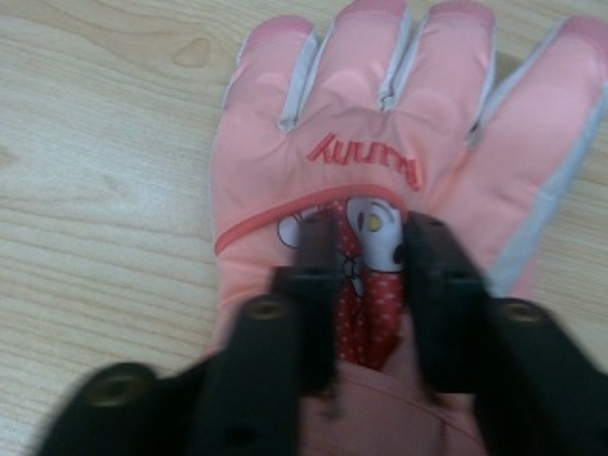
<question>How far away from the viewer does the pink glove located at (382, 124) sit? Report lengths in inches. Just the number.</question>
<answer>4.1</answer>
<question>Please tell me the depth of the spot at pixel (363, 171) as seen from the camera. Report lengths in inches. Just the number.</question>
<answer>3.8</answer>
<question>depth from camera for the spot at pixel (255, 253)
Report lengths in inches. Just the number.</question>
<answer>3.9</answer>
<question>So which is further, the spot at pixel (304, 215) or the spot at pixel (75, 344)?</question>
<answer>spot at pixel (75, 344)</answer>
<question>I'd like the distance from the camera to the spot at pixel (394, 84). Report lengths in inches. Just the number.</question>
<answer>4.6</answer>
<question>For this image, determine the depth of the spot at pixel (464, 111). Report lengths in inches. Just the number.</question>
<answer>4.3</answer>
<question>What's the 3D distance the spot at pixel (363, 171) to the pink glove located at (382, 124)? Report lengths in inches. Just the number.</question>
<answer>0.7</answer>
